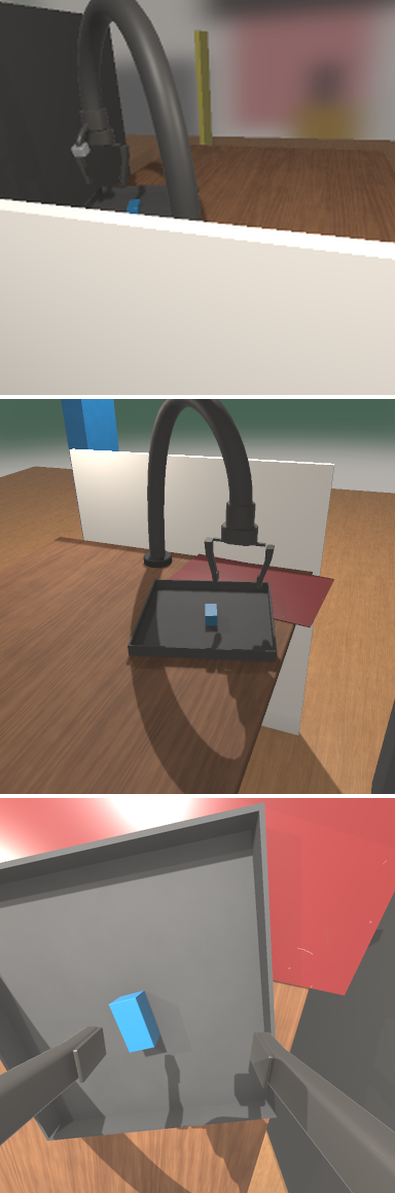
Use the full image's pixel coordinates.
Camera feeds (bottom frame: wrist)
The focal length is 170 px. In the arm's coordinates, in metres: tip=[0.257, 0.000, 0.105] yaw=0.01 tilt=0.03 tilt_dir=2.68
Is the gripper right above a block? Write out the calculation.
Block: pixel (135, 1021)
Where the gripper would land: (189, 997)
Offset right in the picture: about -0.053 m
Offset up in the picture: about -0.018 m
Picture right, in the arm's axes = (cos(yaw), sin(yaw)) = (cos(0.01), sin(0.01)) = (1.000, 0.010)
Picture up, in the arm's axes = (-sin(yaw), cos(yaw)) = (-0.010, 1.000)
Move = offset right * picture right + offset up * picture up = -0.053 * (1.000, 0.010) + (-0.018) * (-0.010, 1.000) = (-0.053, -0.019) m
Goal = tip + move = (0.257, 0.000) + (-0.053, -0.019) = (0.204, -0.019) m
Distance to move = sqrt((-0.053)^2 + (-0.019)^2) = 0.056 m
Lined up (within 0.02 m)? 0.056 >= 0.02, so no
